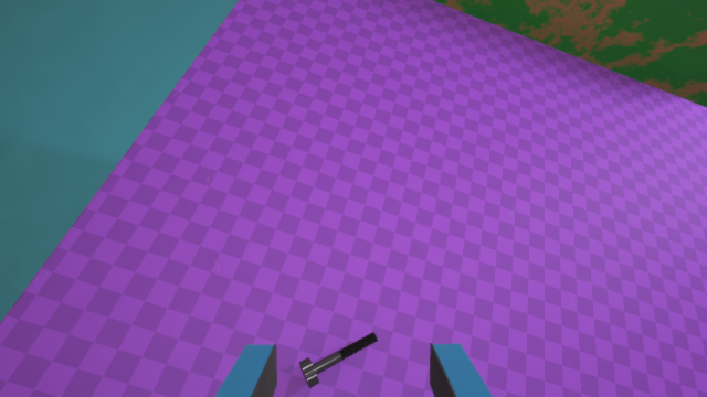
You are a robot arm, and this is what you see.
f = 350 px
The alignment correction needed for the spot at [631, 228] in the gripper's own frame is 23.6 centimetres right and 2.7 centimetres up.
To bring the jaws onto the spot at [503, 139] vertically in the wrist view, the gripper should travel 10.4 centimetres up.
The forward distance from the fingertips along the approach axis to the bolt located at [333, 360] is 5.2 centimetres.
To bring the tool in line with the bolt located at [333, 360], nudge it left.
The range from the camera to the spot at [503, 139] is 30.8 centimetres.
The camera sees the spot at [631, 228] at a depth of 29.3 centimetres.
In the gripper's forward direction, the gap from the tips to the spot at [526, 292] measures 10.8 centimetres.
To line up with the spot at [503, 139], the gripper must shift right.
